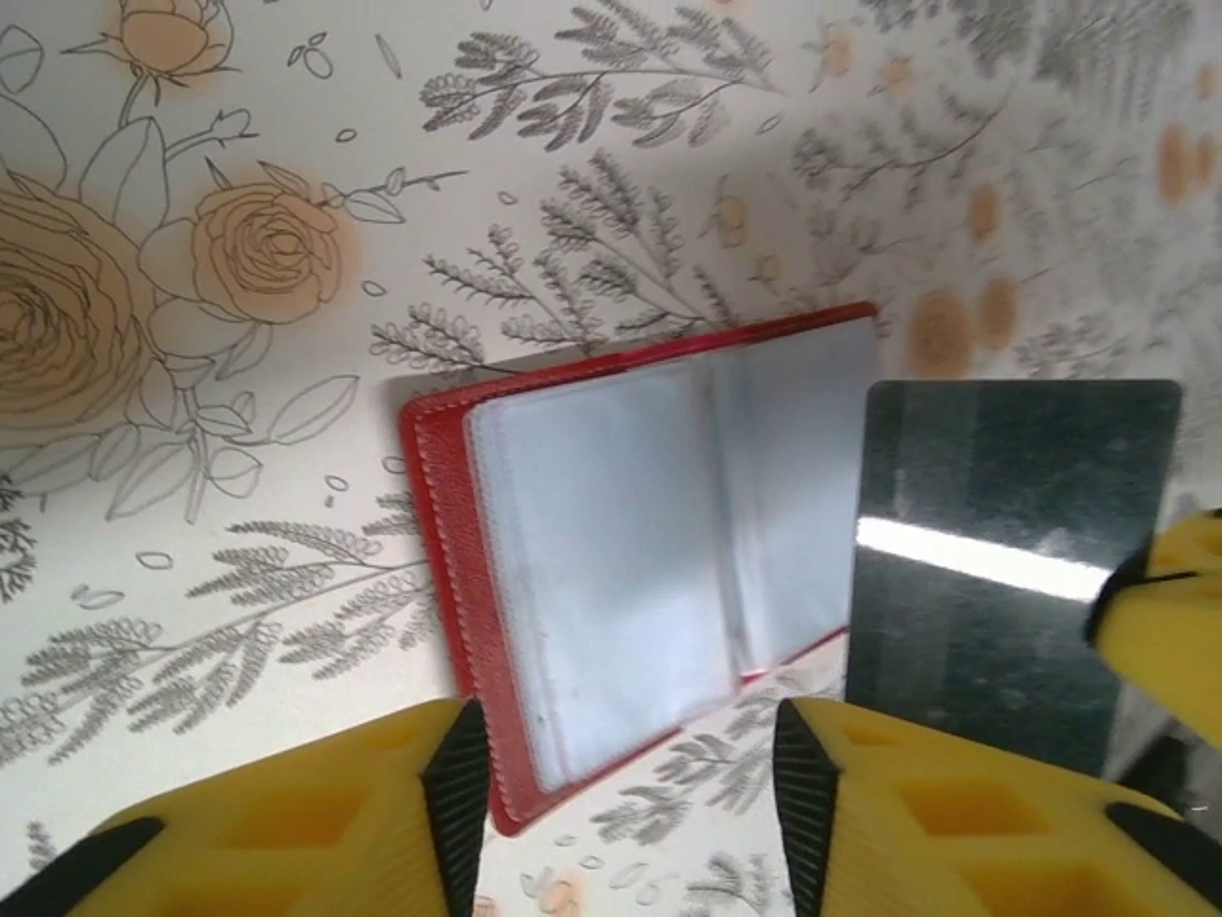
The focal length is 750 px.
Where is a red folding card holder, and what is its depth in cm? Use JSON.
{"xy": [711, 463], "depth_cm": 19.8}
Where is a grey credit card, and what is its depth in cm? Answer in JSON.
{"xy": [1007, 491], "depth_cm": 13.5}
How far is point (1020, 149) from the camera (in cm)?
28.7
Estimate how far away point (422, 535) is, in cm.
16.2
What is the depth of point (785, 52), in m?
0.21
